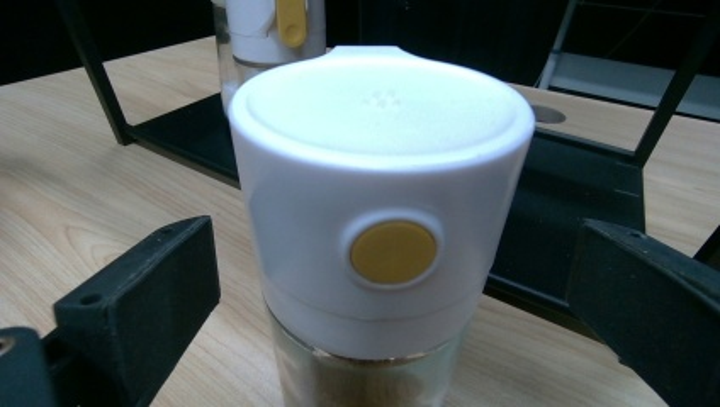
Q: Looking at this photo, what's the depth of the spot at pixel 705,97? Measure in centimetres. Don't use digits.
A: one hundred thirty-nine centimetres
Q: the camera and the lid located at 382,170 less than 3.5 centimetres apart?
A: no
Q: What is the Euclidean distance between the spot at pixel 508,112 and the lid located at 382,170? Measure in centimetres. Don't use digits.
A: three centimetres
